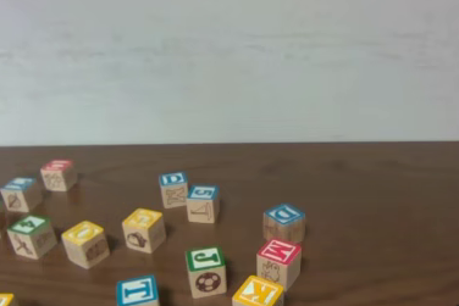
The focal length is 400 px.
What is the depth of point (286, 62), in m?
0.563
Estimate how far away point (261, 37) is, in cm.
54.7
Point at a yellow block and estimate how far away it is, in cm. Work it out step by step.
Pixel: (259, 293)
Edge pixels: (241, 286), (276, 300)
Apparent size = √((276 − 241)² + (300 − 286)²) = 38 px
Physical size ≈ 2.9 cm
Distance from the camera = focal length × physical size / apparent size = 400 × 2.9 / 38 = 30.5 cm
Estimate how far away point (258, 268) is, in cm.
34.4
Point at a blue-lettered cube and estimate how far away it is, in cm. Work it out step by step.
Pixel: (283, 217)
Edge pixels: (264, 223), (305, 223)
Apparent size = 305 − 264 = 41 px
Physical size ≈ 4.0 cm
Distance from the camera = focal length × physical size / apparent size = 400 × 4.0 / 41 = 39.0 cm
